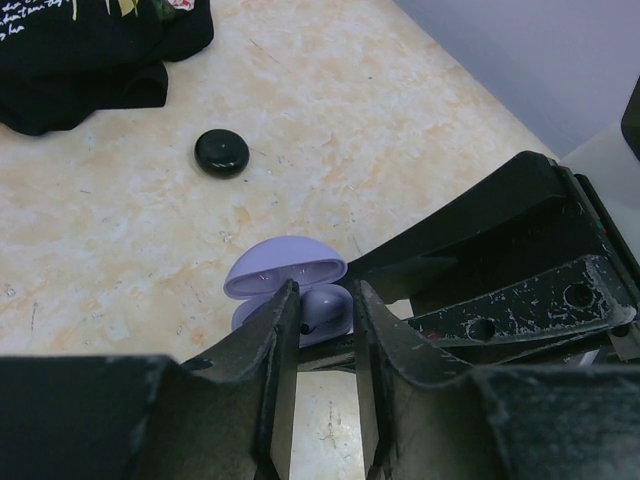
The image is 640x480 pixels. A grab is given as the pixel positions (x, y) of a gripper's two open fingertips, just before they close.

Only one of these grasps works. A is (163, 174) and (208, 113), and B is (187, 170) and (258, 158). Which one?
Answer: B

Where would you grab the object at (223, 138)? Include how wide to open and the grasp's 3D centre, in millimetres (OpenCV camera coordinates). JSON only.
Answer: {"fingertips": [[182, 152], [259, 164]], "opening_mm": 70, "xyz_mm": [-96, -76, 363]}

